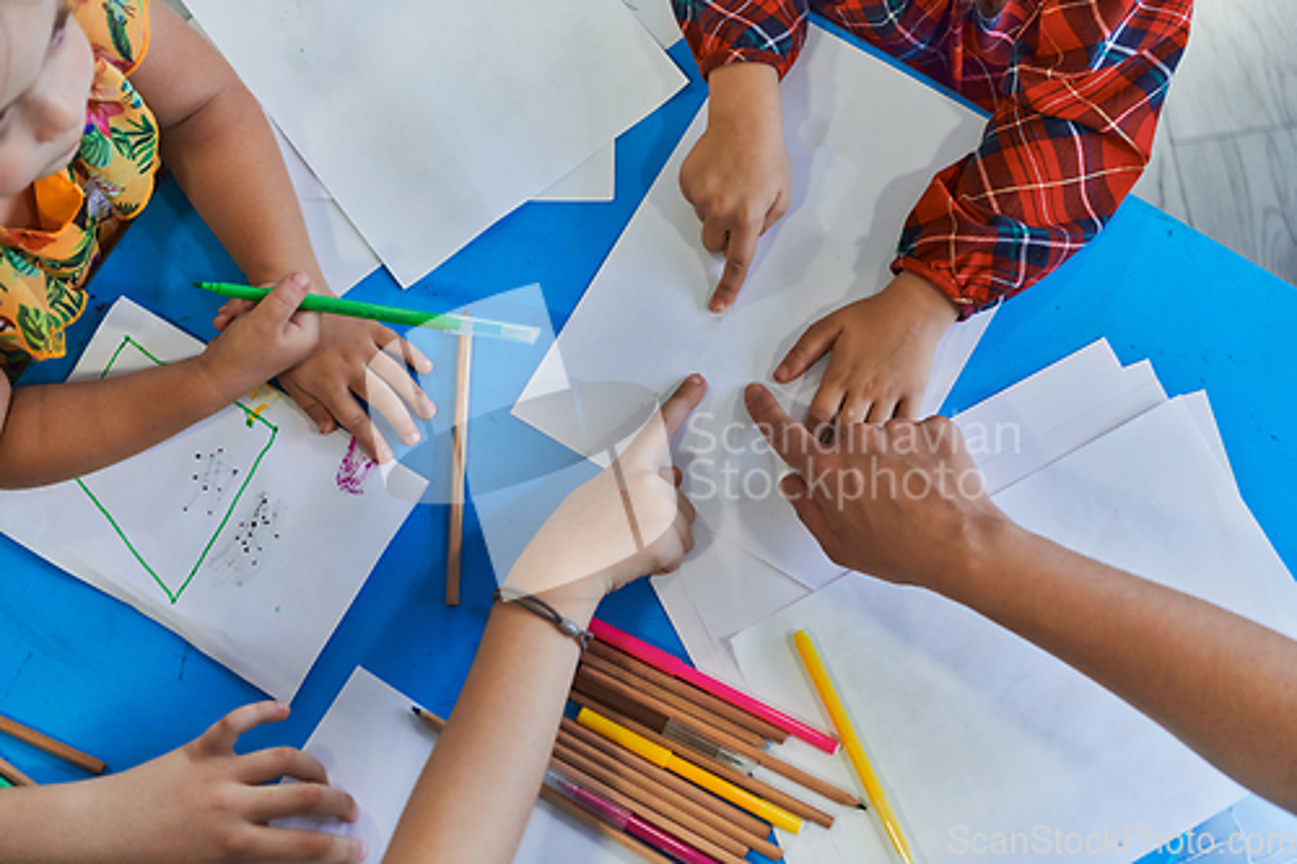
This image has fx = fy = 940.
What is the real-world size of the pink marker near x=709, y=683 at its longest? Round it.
14 centimeters

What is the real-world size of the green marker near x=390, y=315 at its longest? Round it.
18 centimeters

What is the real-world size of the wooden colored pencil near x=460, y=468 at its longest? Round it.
16 centimeters

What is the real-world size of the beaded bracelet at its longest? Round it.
5 centimeters

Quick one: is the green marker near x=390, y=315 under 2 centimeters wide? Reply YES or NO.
YES

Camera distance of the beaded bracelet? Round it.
46 centimeters

